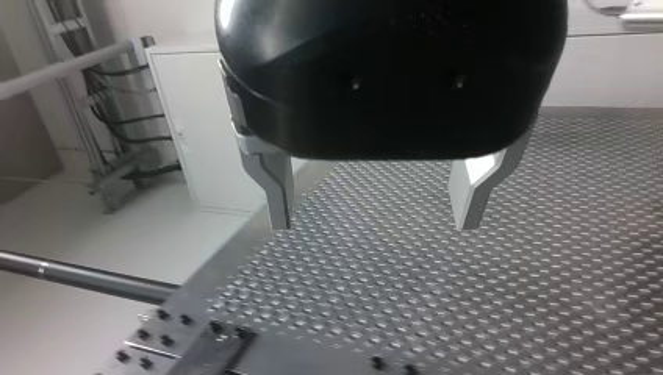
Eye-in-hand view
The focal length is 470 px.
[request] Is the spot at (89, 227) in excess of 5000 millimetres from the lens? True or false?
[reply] False
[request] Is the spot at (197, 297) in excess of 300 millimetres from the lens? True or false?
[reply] True
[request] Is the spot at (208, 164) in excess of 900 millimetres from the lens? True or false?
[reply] True
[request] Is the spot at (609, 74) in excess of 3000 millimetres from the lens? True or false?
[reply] False
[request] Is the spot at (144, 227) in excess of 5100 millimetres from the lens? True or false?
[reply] False
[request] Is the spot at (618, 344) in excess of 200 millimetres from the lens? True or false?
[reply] True
